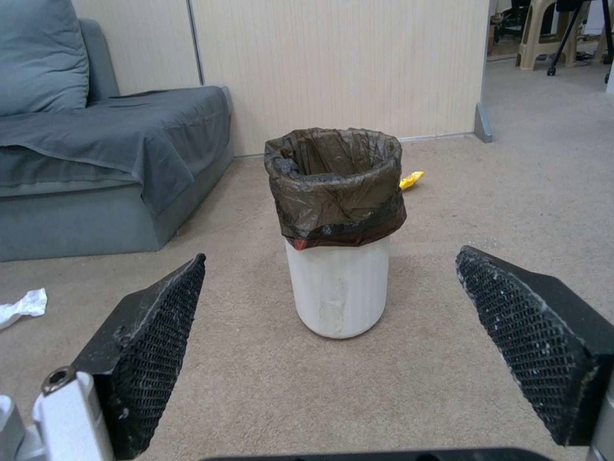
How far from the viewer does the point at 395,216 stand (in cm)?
52.9

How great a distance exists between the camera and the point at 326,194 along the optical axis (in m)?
0.473

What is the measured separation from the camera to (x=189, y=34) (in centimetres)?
140.5

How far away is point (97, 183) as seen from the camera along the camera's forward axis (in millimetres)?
889

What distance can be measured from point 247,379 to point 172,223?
0.619 m

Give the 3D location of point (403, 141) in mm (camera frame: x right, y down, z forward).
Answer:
(474, -346, 1519)

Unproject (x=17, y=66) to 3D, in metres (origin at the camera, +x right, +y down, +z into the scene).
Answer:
(-1.128, -0.501, 1.215)

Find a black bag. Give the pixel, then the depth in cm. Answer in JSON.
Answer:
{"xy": [334, 185], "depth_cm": 46.8}

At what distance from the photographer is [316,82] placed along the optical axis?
1460 millimetres

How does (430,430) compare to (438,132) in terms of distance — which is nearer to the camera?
(430,430)

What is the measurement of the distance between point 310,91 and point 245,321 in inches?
41.32

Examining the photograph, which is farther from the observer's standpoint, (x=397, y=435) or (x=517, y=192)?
(x=517, y=192)

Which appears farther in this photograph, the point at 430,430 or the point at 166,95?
the point at 166,95

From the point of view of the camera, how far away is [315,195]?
1.552 feet

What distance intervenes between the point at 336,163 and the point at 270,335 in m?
0.305

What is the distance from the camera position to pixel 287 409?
1.637 ft

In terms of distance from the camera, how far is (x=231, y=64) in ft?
4.763

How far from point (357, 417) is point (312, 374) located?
0.101 meters
